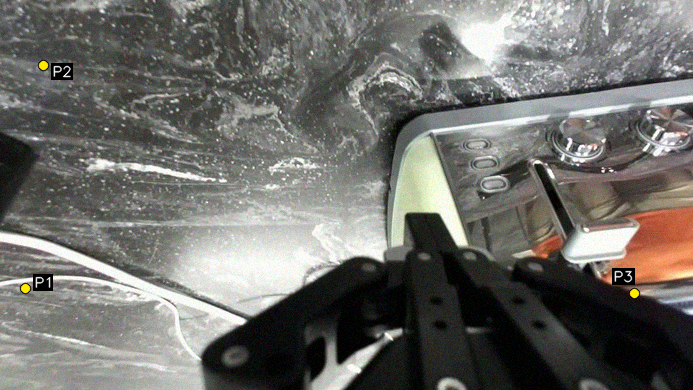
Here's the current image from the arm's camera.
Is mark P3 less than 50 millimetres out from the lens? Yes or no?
no
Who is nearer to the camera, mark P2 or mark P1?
mark P2
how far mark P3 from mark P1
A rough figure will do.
518 millimetres
